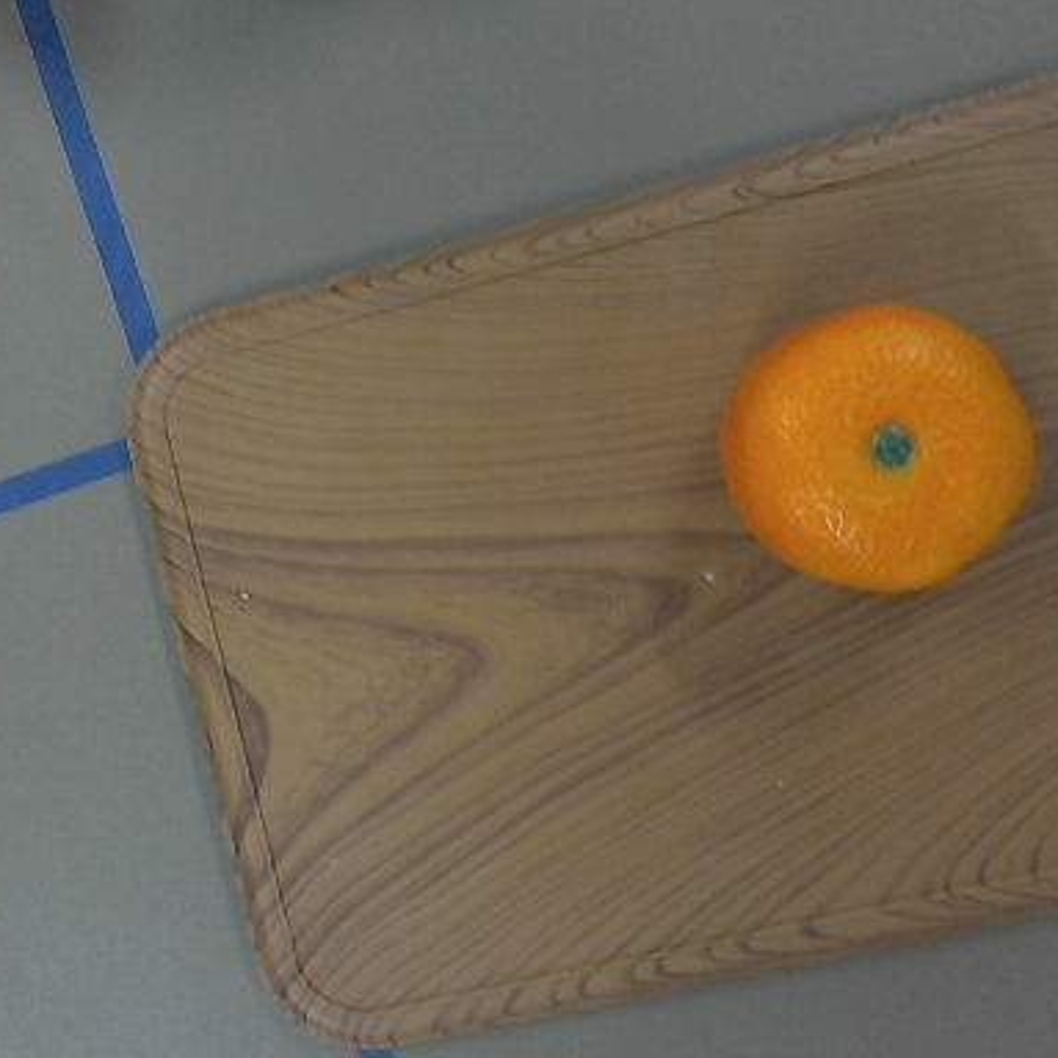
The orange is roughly 68 mm across.
